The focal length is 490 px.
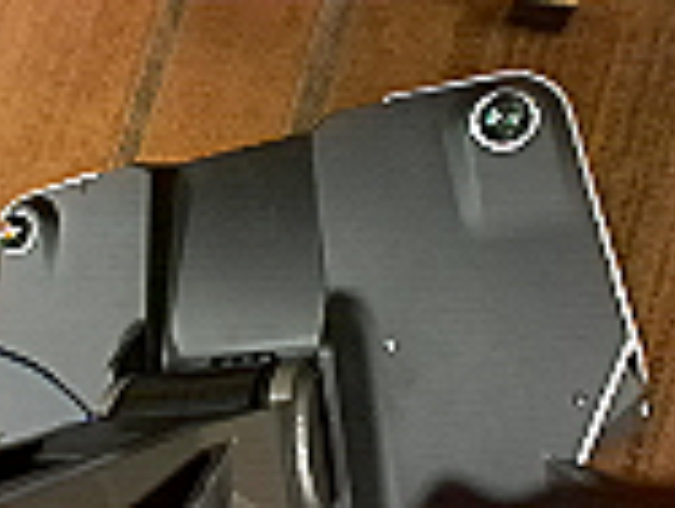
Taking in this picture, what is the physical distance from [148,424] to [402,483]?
0.661 ft

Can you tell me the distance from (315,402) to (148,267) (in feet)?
0.814

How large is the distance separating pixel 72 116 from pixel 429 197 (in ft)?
2.523

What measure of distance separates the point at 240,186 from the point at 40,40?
70.3cm

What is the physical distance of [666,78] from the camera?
0.637 meters

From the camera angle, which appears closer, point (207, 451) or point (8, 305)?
point (207, 451)

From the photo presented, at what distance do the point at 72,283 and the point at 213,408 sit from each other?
11.07 inches

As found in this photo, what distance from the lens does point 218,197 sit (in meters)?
0.521

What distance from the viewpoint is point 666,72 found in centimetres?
63.8

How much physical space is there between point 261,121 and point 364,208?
438mm

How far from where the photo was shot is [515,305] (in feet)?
1.304

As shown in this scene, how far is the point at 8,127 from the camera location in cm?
94.0

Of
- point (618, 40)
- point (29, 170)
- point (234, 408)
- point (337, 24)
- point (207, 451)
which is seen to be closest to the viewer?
point (207, 451)

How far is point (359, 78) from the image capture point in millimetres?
759

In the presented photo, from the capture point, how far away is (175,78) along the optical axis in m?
0.846

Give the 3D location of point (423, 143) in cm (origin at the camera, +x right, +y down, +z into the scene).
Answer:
(7.6, -9.9, 43.9)

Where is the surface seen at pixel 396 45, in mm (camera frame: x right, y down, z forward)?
(89, -315, 744)

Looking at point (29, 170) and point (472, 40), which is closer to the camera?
point (472, 40)

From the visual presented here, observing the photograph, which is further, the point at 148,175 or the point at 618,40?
the point at 618,40

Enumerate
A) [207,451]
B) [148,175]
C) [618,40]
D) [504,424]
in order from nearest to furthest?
[207,451]
[504,424]
[148,175]
[618,40]

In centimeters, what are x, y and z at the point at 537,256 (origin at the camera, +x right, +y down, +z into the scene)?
(16.0, 0.2, 40.2)

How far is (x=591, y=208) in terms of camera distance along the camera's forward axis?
40.0cm

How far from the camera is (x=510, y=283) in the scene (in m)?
0.402
